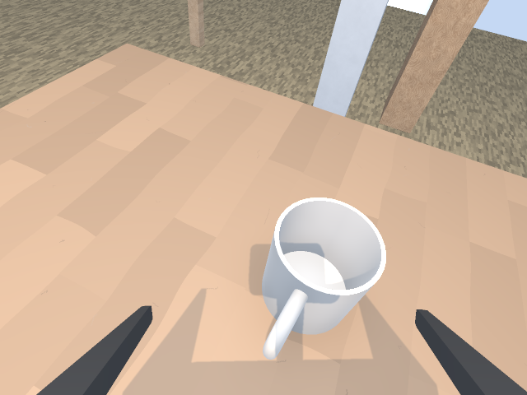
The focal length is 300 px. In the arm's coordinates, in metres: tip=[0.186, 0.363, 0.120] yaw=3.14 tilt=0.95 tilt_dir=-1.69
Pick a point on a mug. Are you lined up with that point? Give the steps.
Mug: at (324, 260)
Spot straight below the gripper: (255, 372)
Gap right in the image ≈ 0.058 m
Gap up in the image ≈ 0.091 m
Image right, in the arm's axes = (cos(yaw), sin(yaw)) = (cos(3.14), sin(3.14)) = (-1.000, 0.002)
Image up, in the arm's axes = (-sin(yaw), cos(yaw)) = (-0.002, -1.000)
Move = gap right × image right + gap up × image up = 0.058 × (-1.000, 0.002) + 0.091 × (-0.002, -1.000) = (-0.058, -0.091) m
Target = tip + move = (0.186, 0.363) + (-0.058, -0.091) = (0.128, 0.272) m
Length of the move = √((-0.058)² + (-0.091)²) = 0.108 m
Lined up (within 0.02 m)? 0.108 ≥ 0.02, so no
